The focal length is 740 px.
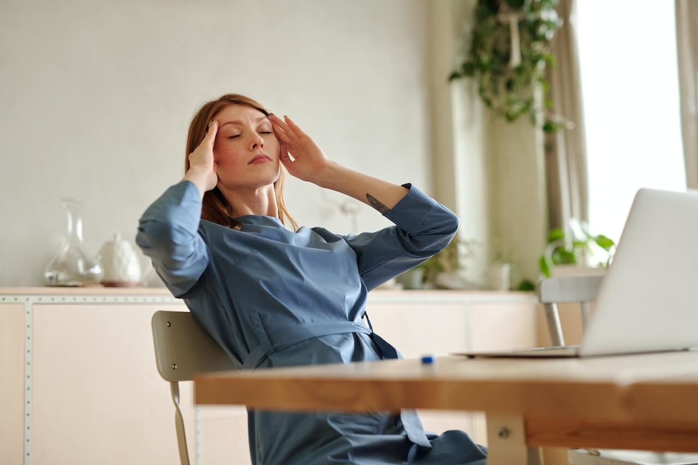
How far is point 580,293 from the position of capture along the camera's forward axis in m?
2.06

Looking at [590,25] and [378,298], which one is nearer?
[378,298]

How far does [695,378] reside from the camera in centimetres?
62

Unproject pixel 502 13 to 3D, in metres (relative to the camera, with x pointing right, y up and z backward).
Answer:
(0.94, 1.33, -4.49)

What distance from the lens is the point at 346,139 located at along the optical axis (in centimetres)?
408

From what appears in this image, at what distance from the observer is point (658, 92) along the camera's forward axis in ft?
13.7

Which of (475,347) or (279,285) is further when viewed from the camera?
(475,347)

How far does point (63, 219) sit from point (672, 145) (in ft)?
10.4

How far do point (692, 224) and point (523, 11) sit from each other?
372cm

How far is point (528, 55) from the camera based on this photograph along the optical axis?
448cm

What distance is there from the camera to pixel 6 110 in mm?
2939

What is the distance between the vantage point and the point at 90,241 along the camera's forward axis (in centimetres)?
309

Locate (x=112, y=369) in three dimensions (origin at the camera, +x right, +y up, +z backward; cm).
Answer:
(-81, -47, -252)

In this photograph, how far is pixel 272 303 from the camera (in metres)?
1.32

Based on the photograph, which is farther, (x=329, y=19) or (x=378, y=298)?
(x=329, y=19)

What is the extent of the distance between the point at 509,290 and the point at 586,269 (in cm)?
76

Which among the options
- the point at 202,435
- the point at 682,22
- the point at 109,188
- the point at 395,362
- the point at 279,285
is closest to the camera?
the point at 395,362

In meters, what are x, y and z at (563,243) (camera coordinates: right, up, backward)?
(1.28, -0.07, -4.40)

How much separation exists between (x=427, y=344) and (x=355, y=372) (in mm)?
2781

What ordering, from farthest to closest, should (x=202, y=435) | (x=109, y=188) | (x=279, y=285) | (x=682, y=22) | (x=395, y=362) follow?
(x=682, y=22)
(x=109, y=188)
(x=202, y=435)
(x=279, y=285)
(x=395, y=362)

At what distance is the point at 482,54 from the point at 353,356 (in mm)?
3634

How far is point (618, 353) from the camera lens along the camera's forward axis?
947 mm

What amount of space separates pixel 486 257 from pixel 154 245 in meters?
3.55
